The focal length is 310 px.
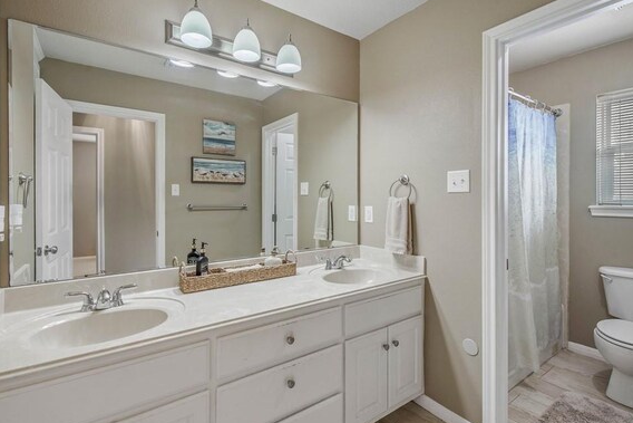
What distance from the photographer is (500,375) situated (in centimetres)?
160

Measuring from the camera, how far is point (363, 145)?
89.8 inches

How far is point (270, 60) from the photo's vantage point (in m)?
1.83

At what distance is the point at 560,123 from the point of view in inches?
103

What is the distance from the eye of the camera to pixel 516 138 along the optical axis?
2099 millimetres

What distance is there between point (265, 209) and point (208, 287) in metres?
0.61

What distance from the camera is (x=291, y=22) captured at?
6.31 feet

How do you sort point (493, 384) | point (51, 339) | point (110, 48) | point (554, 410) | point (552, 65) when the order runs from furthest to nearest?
point (552, 65) > point (554, 410) > point (493, 384) > point (110, 48) > point (51, 339)

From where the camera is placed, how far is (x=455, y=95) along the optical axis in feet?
5.67

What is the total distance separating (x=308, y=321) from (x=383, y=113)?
148cm

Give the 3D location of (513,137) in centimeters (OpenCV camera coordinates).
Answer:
(129, -49, 207)

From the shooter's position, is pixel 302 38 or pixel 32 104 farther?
pixel 302 38

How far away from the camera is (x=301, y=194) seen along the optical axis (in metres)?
2.11

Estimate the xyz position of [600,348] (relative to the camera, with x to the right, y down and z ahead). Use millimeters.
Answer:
(1804, 871, 2088)

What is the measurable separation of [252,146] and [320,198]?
2.05 ft

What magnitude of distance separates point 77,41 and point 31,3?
0.59 feet

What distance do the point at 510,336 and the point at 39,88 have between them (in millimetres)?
2920

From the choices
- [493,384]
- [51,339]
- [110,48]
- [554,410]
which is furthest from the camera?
[554,410]

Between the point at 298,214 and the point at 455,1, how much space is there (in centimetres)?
153

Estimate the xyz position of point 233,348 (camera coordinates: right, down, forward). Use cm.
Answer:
(-31, 51, 114)

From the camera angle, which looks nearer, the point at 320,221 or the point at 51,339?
the point at 51,339

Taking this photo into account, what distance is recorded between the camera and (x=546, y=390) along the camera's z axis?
2145mm

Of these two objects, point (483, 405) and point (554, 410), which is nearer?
point (483, 405)
